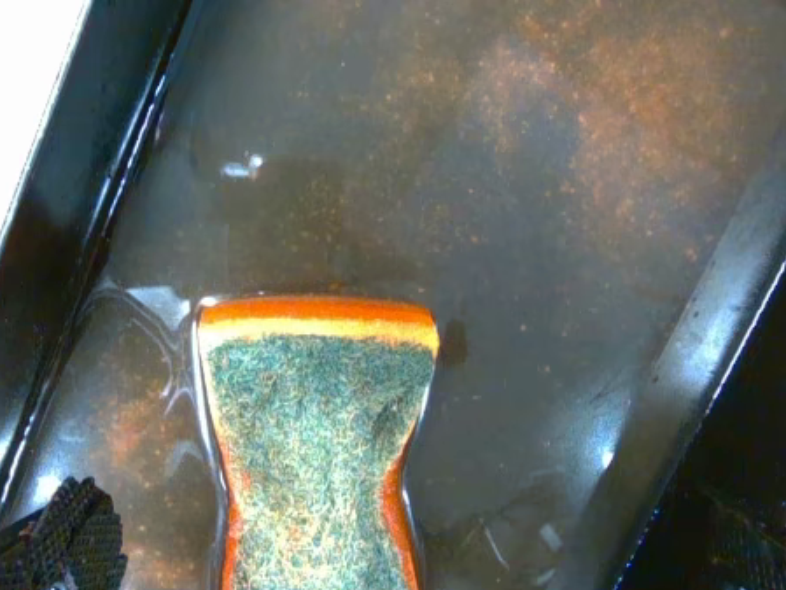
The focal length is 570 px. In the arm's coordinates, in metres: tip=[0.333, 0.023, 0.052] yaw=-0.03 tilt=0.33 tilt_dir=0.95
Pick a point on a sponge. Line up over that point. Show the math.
Sponge: at (312, 436)
Where the gripper would land: (365, 436)
Gap right in the image ≈ -0.012 m
Gap up in the image ≈ 0.000 m
Image right, in the arm's axes = (cos(yaw), sin(yaw)) = (cos(-0.03), sin(-0.03)) = (1.000, -0.030)
Image up, in the arm's axes = (-sin(yaw), cos(yaw)) = (0.030, 1.000)
Move = gap right · image right + gap up · image up = -0.012 · (1.000, -0.030) + 0.000 · (0.030, 1.000) = (-0.012, 0.000) m
Target = tip + move = (0.333, 0.023) + (-0.012, 0.000) = (0.321, 0.023) m
Length of the move = √((-0.012)² + 0.000²) = 0.012 m
Lined up to begin with (within 0.02 m)? 0.012 < 0.02, so yes
